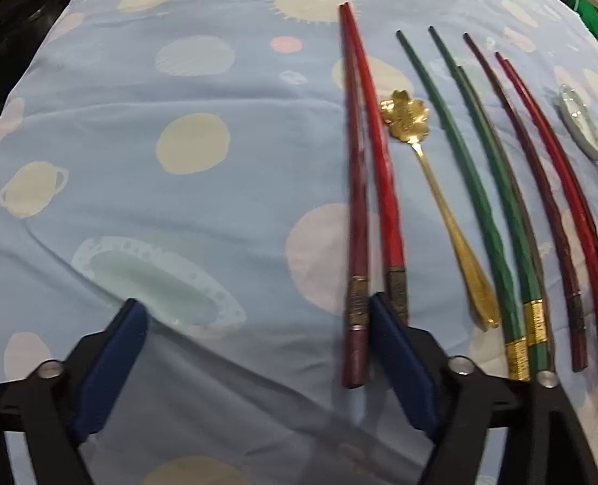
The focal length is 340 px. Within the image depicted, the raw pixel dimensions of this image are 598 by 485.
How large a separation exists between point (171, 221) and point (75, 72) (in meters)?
0.141

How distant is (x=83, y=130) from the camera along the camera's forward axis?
0.143 m

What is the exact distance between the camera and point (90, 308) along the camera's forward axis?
0.112m

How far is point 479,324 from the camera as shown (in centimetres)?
12.4

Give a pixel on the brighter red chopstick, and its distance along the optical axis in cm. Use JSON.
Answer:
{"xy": [383, 181], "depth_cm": 14.2}

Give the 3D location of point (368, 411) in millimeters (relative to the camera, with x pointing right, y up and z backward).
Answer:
(27, -61, -109)

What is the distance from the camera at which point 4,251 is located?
0.114 meters

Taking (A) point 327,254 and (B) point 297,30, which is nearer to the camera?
(A) point 327,254

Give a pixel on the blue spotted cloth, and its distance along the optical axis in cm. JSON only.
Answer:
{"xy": [142, 193], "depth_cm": 13.2}

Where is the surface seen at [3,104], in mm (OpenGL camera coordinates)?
(-476, 216, -352)

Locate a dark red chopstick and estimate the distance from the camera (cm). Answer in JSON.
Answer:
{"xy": [355, 236], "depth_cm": 13.2}

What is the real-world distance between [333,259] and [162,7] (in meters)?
0.226

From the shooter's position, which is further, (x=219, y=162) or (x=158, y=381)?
(x=219, y=162)

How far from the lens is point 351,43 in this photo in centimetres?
18.3

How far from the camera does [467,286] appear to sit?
129mm

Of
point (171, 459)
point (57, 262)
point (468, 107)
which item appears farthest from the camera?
point (468, 107)

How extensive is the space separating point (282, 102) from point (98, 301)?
4.97 inches

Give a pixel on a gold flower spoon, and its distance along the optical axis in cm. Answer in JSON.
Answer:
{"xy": [442, 203], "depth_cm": 14.4}

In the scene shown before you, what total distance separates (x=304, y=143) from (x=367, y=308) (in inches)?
3.08

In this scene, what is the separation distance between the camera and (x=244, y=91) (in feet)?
0.522

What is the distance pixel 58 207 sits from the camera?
4.95 inches
